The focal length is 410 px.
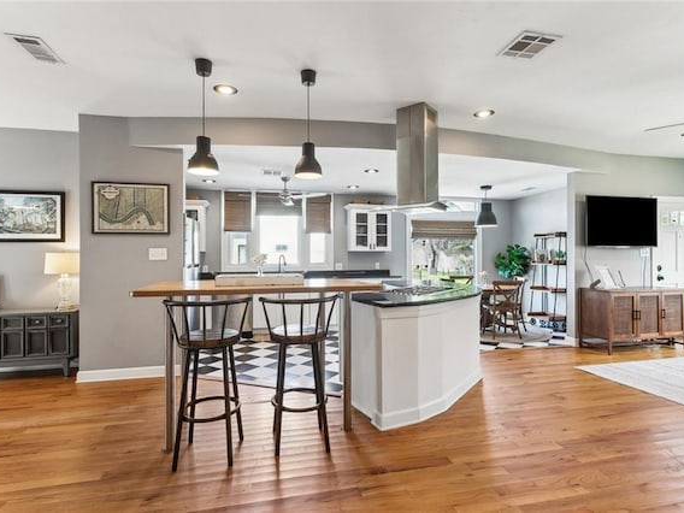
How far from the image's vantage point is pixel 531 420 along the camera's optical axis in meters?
3.02

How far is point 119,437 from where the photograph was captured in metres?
2.80

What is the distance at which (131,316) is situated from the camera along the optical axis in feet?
13.7

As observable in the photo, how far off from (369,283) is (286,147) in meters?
2.09

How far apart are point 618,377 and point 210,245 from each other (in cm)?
591

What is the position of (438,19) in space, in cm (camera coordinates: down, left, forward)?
(-140, -57, 241)

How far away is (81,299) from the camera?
4.09 metres

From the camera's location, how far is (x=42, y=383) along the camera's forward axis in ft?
13.2

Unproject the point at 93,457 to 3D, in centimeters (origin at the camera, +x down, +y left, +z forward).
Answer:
(123, 152, 254)

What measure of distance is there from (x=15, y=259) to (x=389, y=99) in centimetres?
436

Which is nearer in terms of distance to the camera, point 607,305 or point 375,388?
point 375,388

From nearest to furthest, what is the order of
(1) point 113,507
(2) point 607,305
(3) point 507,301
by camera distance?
(1) point 113,507
(2) point 607,305
(3) point 507,301

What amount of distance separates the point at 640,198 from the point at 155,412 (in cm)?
640

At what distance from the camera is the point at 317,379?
2.72 metres

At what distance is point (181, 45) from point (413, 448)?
3018 mm

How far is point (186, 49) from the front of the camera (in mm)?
2771

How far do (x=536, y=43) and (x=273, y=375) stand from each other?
3.62m

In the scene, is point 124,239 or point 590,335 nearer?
point 124,239

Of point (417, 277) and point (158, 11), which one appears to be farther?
point (417, 277)

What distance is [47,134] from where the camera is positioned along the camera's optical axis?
15.1ft

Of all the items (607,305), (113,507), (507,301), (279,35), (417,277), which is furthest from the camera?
(417,277)

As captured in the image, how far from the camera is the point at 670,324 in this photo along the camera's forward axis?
5.27 m

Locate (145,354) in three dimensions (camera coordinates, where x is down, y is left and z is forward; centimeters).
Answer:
(100, 200, 420)
